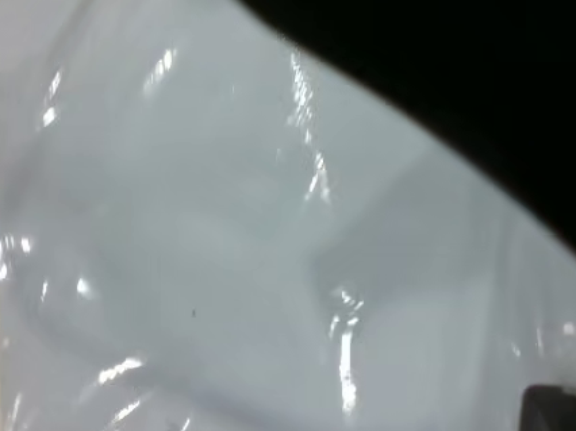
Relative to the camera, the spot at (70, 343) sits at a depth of 232 mm.
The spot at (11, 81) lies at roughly 277 mm from the camera.
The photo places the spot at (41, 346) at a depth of 238 mm.
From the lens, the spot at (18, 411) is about 239 mm away.
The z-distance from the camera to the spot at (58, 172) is 249 mm.
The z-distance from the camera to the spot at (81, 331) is 228 mm.
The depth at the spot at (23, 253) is 248 mm.
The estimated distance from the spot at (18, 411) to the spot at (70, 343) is 28 mm.
